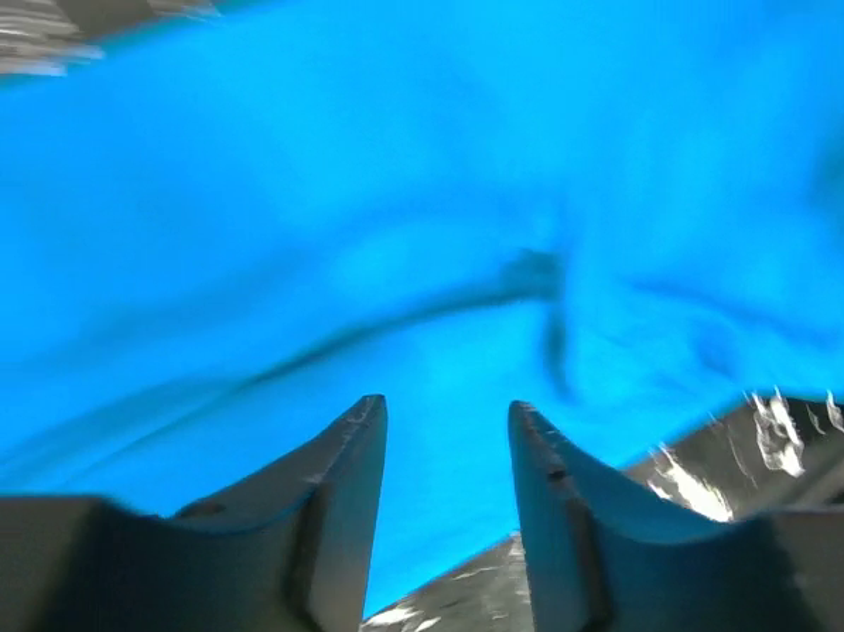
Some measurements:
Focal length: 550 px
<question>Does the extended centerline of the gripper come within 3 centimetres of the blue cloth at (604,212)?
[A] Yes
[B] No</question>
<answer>B</answer>
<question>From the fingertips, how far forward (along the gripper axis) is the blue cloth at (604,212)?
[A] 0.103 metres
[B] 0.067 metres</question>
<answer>A</answer>
